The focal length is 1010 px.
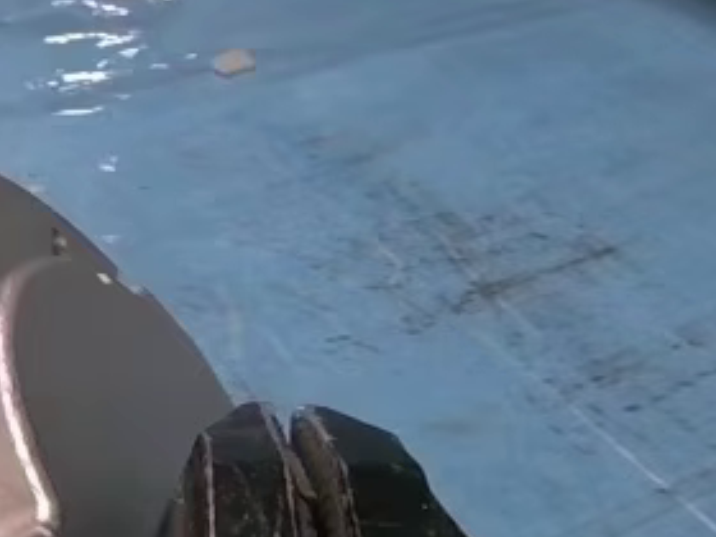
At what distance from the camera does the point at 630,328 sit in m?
0.272

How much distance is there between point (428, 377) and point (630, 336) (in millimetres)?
53

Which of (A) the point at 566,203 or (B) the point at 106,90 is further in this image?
(B) the point at 106,90

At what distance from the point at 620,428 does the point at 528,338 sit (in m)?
0.037

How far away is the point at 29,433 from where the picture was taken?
0.098 m

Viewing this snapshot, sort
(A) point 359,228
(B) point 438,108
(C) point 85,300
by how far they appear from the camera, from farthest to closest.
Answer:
(B) point 438,108, (A) point 359,228, (C) point 85,300

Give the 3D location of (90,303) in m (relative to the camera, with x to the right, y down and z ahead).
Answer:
(-0.034, 0.004, 0.127)

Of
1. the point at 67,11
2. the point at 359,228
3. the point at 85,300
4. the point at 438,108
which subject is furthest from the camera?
the point at 67,11

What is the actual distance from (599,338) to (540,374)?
2.2cm

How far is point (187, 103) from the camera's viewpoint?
395 millimetres

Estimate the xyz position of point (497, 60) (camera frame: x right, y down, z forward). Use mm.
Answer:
(54, -83, 428)

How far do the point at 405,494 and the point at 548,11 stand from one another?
423 mm

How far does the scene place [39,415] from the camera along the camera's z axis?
101 mm

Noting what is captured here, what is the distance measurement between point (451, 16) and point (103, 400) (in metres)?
0.384

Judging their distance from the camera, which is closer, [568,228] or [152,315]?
[152,315]

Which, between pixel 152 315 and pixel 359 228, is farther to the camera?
pixel 359 228

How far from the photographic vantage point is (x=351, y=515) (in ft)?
0.246

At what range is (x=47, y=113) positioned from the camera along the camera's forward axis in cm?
38.8

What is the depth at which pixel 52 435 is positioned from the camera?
0.331 feet

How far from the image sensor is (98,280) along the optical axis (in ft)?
0.446

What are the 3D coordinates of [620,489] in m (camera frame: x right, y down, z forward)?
(0.054, 0.047, 0.222)

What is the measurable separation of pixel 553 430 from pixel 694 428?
0.100 feet

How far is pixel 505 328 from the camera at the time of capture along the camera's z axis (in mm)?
271
